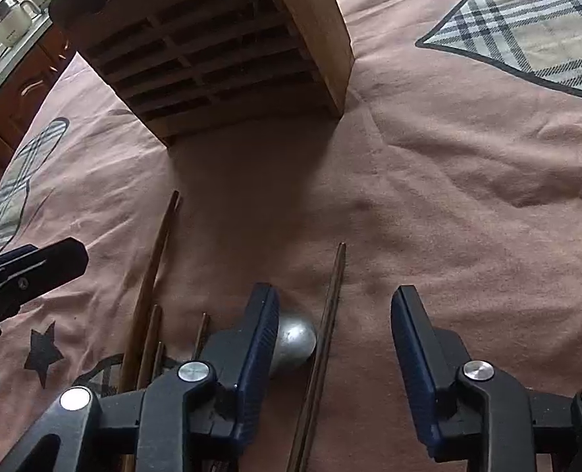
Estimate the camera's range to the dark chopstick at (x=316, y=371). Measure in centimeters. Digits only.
14.9
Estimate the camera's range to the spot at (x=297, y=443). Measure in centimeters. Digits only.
13.8
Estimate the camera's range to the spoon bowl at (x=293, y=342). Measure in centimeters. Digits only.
15.6
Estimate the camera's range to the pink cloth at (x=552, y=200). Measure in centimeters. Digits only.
13.5
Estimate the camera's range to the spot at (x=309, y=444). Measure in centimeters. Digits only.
13.6
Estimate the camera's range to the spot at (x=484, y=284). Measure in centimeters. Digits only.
13.2
